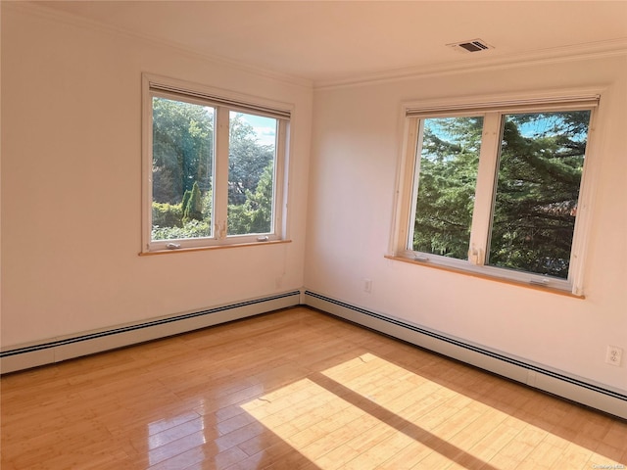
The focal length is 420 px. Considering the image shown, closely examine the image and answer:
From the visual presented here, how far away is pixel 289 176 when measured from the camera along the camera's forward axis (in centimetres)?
427

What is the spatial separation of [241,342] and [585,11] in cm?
321

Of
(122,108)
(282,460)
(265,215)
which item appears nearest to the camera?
(282,460)

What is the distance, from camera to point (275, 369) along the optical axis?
3096mm

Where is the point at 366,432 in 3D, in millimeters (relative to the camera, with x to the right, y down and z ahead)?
(303, 1119, 2383)

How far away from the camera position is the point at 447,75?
11.0 ft

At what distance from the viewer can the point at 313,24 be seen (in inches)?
103

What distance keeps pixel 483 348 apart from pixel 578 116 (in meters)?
1.80

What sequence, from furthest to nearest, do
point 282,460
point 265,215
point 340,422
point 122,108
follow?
point 265,215 → point 122,108 → point 340,422 → point 282,460

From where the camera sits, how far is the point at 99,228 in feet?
9.96

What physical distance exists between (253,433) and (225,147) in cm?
240

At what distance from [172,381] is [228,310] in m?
1.17

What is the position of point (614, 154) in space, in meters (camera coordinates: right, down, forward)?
(1.87, -0.50, 2.61)

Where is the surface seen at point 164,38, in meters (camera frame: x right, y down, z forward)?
(-1.10, -1.45, 3.10)

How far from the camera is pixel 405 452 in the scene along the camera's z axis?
7.27 ft

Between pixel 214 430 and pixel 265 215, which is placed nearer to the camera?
pixel 214 430

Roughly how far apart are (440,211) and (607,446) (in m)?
1.94

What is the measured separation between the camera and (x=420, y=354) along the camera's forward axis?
3516 mm

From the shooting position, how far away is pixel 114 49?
9.65 ft

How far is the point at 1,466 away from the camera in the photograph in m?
1.93

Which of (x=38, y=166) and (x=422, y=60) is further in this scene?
(x=422, y=60)

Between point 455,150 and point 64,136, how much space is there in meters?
2.90

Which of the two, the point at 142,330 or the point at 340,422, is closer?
the point at 340,422
